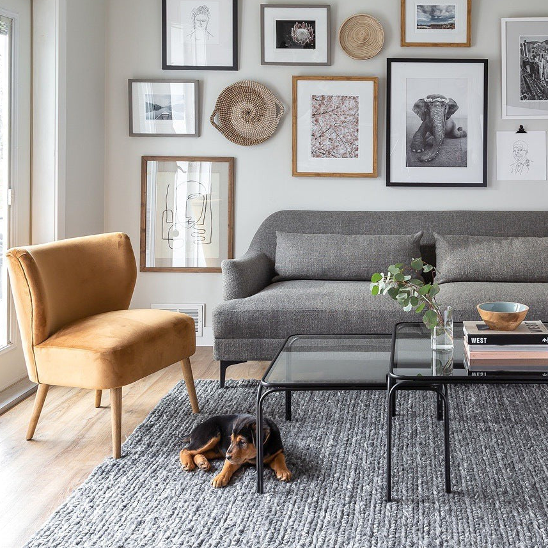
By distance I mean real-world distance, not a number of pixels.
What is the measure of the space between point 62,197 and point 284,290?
130 centimetres

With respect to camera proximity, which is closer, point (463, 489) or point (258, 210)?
point (463, 489)

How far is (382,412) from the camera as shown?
290 cm

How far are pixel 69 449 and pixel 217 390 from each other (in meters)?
0.87

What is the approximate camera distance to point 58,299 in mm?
2701

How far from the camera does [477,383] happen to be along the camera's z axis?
6.68ft

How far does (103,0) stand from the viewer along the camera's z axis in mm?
4038

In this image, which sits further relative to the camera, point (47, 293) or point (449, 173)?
point (449, 173)

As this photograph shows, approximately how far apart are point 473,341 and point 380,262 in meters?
1.50

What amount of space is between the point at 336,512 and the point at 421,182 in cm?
253

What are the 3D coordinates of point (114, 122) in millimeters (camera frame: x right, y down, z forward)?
(-1002, -951, 4181)

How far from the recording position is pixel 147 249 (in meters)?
4.23

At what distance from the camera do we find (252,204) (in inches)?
165

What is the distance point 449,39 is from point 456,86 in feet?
0.94

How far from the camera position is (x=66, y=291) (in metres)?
2.76

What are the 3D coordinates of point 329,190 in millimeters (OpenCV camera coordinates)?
(348, -521, 4166)

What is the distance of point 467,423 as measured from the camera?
2771 millimetres

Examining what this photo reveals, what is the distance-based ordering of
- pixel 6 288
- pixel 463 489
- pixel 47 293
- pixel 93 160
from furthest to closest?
pixel 93 160, pixel 6 288, pixel 47 293, pixel 463 489

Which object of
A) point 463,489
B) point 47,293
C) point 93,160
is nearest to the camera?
point 463,489

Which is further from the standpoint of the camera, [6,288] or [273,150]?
[273,150]

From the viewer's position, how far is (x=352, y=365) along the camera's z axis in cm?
238

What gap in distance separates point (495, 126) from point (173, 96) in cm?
199

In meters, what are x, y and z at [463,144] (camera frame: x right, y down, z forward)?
(1.16, -0.79, 4.05)
